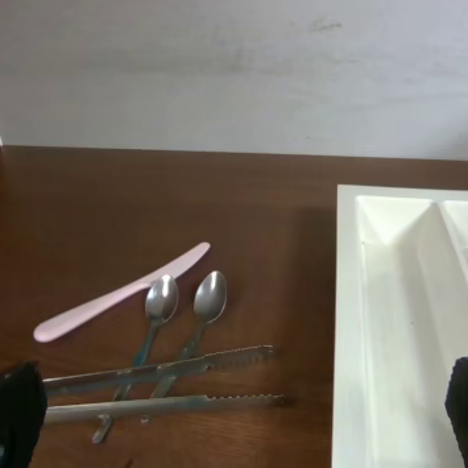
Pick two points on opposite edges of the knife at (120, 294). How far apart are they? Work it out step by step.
True size ~ 16.6 cm
Endpoints: (34, 338), (206, 251)
Size in pixels = sqrt((206 - 34)**2 + (338 - 251)**2) = 193 px
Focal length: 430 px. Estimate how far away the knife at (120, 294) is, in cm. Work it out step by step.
Distance from the camera = focal length * true size / size in pixels = 430 * 16.6 / 193 = 37.0 cm
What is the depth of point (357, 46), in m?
0.526
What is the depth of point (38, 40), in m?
0.598
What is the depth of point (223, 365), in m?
0.308
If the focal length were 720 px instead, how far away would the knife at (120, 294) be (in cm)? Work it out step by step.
Distance from the camera = focal length * true size / size in pixels = 720 * 16.6 / 193 = 61.9 cm
